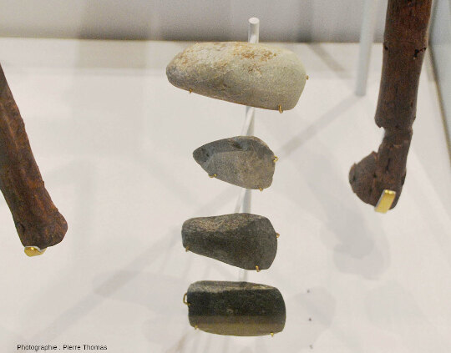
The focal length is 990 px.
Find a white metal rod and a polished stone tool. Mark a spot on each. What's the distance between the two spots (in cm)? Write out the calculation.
White metal rod: at (247, 130), depth ≈ 97.3 cm
Polished stone tool: at (240, 73), depth ≈ 84.2 cm
Difference in the image plane ≈ 4.3 cm
Depth difference = 97.3 - 84.2 = 13.1 cm
Distance = √(difference in the image plane² + depth difference²) = √(4.3² + 13.1²) = 13.8 cm
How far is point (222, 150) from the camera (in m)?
0.894
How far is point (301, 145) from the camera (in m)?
1.223
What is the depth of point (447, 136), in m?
1.237
